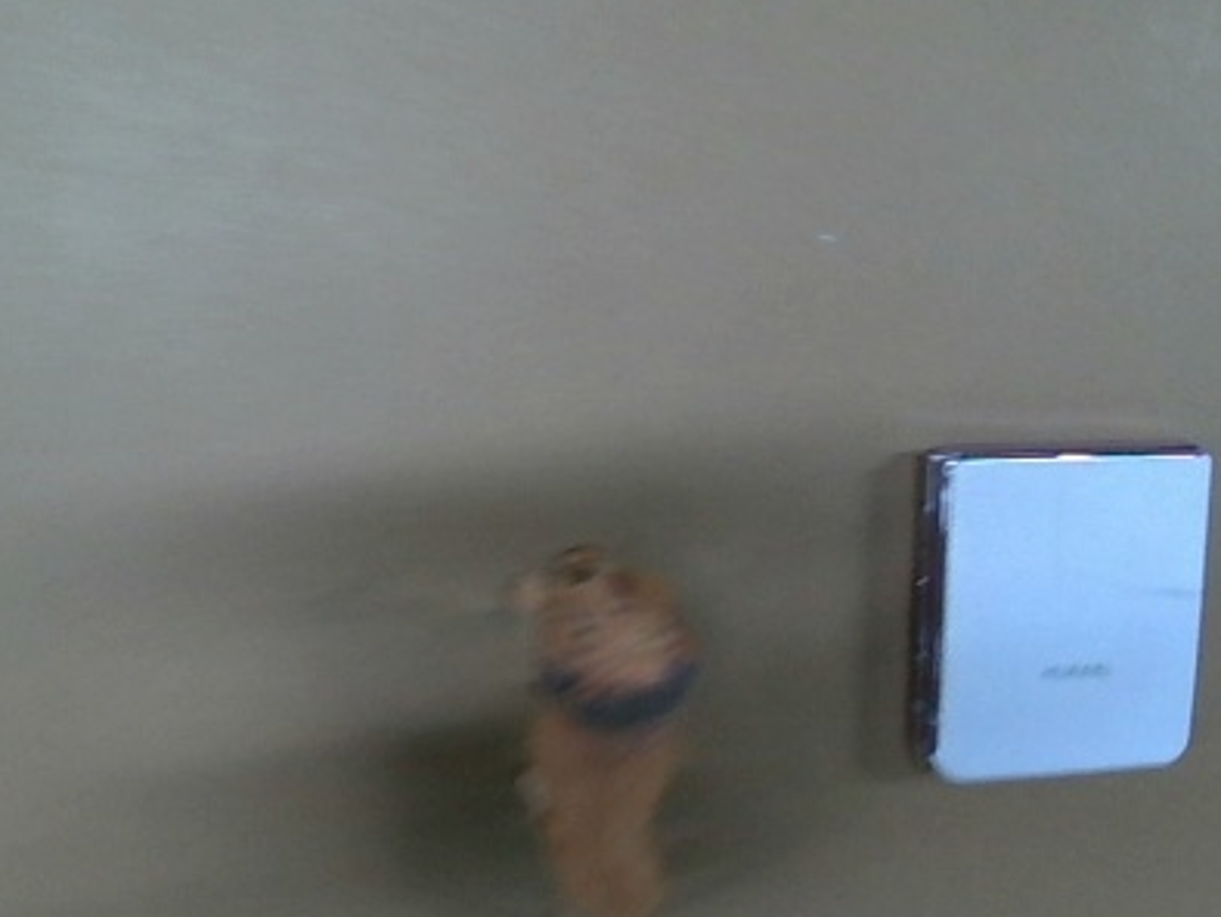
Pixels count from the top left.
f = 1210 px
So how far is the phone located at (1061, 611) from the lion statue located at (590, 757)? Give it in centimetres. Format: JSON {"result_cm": 13.2}
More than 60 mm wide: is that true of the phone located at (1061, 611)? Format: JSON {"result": true}
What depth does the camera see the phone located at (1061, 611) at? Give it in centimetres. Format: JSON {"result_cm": 31.4}
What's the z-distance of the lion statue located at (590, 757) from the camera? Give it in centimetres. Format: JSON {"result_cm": 28.8}
